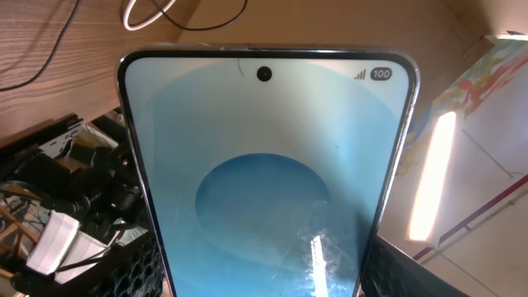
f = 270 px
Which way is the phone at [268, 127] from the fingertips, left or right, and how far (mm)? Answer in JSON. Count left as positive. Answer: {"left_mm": -2}
